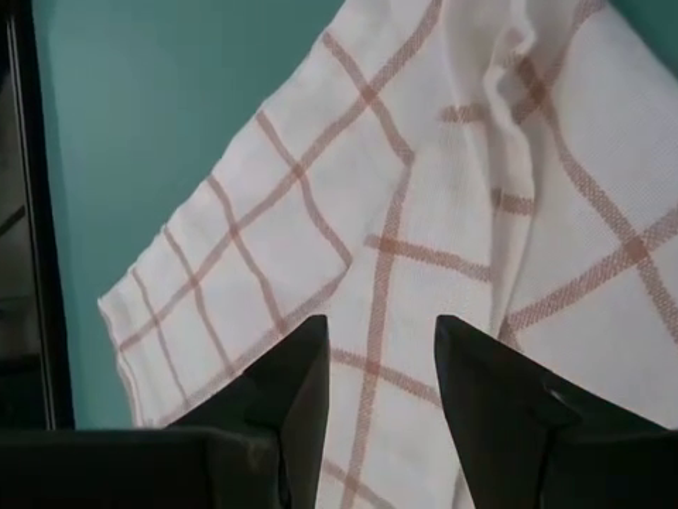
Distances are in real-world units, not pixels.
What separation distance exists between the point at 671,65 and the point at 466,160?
0.071m

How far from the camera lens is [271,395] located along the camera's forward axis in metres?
0.068

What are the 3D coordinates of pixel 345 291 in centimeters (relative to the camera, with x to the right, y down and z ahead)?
(0.3, 1.8, 22.0)

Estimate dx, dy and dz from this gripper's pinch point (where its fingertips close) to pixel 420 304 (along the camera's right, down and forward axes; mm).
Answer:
(25, 2, 87)

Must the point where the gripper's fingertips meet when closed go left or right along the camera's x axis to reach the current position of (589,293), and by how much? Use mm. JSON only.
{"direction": "right", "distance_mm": 76}

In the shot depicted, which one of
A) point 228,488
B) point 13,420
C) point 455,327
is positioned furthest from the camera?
point 13,420

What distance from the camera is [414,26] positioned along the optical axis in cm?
19.7

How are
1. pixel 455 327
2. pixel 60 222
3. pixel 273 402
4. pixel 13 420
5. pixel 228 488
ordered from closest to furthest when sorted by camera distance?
pixel 228 488 < pixel 273 402 < pixel 455 327 < pixel 60 222 < pixel 13 420

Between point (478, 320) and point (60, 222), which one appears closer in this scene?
point (478, 320)

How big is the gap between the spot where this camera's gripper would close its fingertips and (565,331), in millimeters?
89

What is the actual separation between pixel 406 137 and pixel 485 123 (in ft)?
0.116

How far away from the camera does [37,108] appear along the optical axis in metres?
0.458

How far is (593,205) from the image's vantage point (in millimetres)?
155

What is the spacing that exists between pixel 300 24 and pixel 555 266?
0.577 ft

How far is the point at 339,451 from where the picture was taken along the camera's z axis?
22.5cm

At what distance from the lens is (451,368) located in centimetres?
9.1

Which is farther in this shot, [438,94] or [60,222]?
[60,222]

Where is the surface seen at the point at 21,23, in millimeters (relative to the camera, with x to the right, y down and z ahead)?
(-326, -237, 466)

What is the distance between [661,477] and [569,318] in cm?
13.3

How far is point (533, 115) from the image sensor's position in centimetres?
16.7

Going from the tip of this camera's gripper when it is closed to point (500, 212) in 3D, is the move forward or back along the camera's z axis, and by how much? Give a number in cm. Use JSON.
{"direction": "forward", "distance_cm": 6.6}

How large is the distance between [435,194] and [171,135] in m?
0.206

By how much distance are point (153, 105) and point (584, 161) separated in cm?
28.7

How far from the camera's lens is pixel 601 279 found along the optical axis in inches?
6.08

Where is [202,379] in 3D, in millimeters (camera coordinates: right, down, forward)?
(-89, 81, 296)

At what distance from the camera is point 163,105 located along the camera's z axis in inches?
12.61

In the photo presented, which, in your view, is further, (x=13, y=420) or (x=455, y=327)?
(x=13, y=420)
